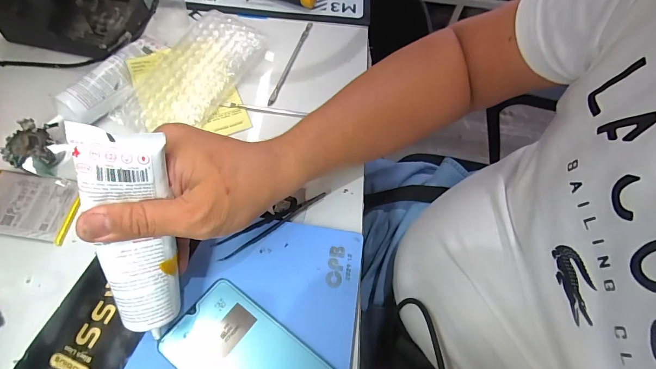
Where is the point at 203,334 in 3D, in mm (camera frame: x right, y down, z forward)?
(-98, 118, 270)

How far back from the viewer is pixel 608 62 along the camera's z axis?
228 millimetres

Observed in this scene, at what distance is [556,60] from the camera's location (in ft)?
0.868

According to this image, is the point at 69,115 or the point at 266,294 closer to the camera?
the point at 266,294

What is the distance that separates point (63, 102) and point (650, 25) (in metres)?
0.466

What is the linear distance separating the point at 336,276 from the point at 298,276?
0.108ft

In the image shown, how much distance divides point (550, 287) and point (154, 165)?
289mm

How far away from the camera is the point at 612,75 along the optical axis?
0.736 feet

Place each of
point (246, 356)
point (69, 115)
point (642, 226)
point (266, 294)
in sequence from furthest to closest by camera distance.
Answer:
point (69, 115) > point (266, 294) > point (246, 356) > point (642, 226)

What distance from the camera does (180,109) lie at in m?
0.367

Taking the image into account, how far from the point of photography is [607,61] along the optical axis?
228mm

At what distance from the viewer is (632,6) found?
215 mm

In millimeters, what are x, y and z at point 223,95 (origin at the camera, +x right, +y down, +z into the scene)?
(-117, -100, 386)

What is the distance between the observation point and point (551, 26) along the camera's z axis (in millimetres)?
260

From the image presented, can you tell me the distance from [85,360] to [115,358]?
0.021 metres

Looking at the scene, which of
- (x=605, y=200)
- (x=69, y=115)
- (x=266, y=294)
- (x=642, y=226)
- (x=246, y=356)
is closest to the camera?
(x=642, y=226)

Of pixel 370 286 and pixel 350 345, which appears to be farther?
pixel 370 286

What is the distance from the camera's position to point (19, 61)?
397mm

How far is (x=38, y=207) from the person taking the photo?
31.9cm

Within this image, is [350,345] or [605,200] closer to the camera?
[605,200]

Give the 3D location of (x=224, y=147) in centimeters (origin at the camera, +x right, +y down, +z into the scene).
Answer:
(-7.0, -2.5, 23.3)

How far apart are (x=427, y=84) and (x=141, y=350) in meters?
0.337

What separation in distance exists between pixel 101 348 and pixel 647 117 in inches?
15.82
